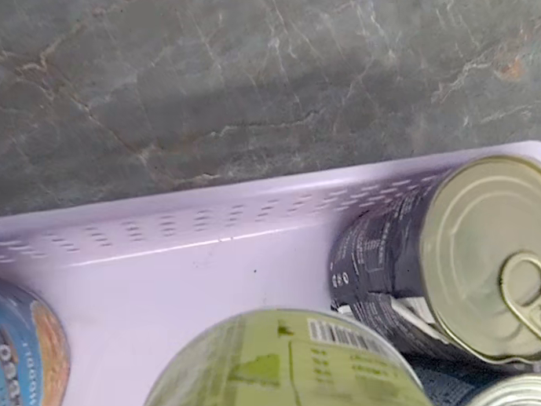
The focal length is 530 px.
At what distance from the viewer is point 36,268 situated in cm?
26.4

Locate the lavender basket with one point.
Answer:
(180, 233)

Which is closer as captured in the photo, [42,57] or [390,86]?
[42,57]

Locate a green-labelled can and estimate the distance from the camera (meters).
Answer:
(286, 396), 0.073 meters

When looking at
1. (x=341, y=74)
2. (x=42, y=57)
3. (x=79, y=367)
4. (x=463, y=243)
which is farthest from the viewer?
(x=341, y=74)

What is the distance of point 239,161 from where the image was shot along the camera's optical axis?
0.292 meters

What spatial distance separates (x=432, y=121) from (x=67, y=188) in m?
0.208

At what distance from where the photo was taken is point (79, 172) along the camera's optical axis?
10.92 inches

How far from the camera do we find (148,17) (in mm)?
295

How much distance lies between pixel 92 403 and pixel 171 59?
0.173 m

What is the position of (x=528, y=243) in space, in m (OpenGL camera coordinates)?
(0.097, -0.014, -0.194)

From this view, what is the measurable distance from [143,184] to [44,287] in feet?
0.226

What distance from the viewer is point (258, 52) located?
0.304 meters

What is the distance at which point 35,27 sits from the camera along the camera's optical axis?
285 millimetres

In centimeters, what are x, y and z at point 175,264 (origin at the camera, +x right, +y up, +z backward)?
(-4.9, -3.1, -27.7)

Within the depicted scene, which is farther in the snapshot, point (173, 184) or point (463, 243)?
point (173, 184)

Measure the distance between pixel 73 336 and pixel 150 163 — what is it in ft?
0.299

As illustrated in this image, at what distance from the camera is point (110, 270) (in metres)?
0.271

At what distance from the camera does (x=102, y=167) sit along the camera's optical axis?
0.917 ft
